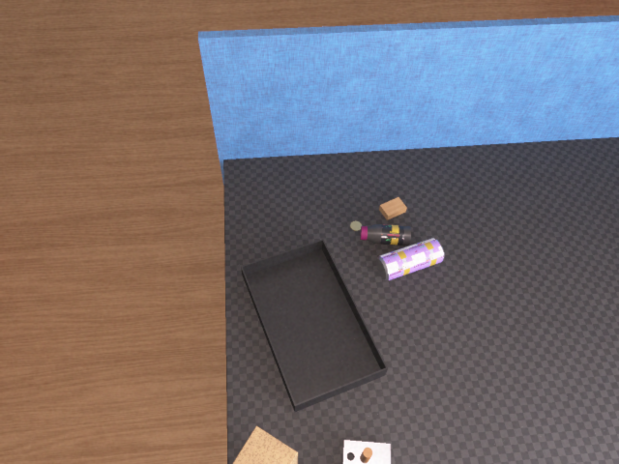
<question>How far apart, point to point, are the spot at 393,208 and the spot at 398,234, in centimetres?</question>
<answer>8.8 centimetres</answer>
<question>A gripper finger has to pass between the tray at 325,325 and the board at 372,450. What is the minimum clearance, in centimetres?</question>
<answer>7.8 centimetres</answer>
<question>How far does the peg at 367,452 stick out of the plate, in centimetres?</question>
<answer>4.8 centimetres</answer>
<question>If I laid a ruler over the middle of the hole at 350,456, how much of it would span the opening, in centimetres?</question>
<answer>1.4 centimetres</answer>
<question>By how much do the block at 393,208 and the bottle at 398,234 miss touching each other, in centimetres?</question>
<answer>3.2 centimetres</answer>
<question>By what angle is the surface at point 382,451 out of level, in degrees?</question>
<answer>0 deg</answer>
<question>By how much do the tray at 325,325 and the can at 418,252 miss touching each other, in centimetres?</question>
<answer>8.4 centimetres</answer>
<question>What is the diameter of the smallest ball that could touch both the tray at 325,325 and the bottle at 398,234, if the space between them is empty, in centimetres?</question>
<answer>8.0 centimetres</answer>
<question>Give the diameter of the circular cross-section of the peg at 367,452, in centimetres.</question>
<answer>1.6 centimetres</answer>
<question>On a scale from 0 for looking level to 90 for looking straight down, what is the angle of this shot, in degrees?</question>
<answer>56 deg</answer>
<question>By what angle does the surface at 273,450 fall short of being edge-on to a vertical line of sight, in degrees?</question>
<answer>90 deg</answer>
